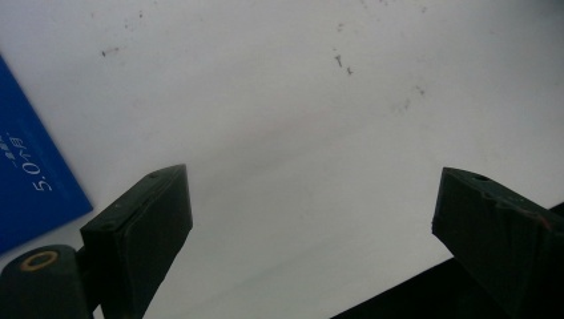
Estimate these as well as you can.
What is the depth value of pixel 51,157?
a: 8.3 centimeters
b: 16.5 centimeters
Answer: b
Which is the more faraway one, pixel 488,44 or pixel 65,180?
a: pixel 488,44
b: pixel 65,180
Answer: a
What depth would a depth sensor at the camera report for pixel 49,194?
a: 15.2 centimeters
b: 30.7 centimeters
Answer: a
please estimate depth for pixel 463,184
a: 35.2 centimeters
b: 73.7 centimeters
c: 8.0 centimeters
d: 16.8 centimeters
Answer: c
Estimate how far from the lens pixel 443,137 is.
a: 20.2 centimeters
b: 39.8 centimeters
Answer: a
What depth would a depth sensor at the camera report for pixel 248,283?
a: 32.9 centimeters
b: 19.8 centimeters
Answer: b
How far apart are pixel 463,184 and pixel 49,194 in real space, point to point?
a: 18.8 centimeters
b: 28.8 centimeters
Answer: a
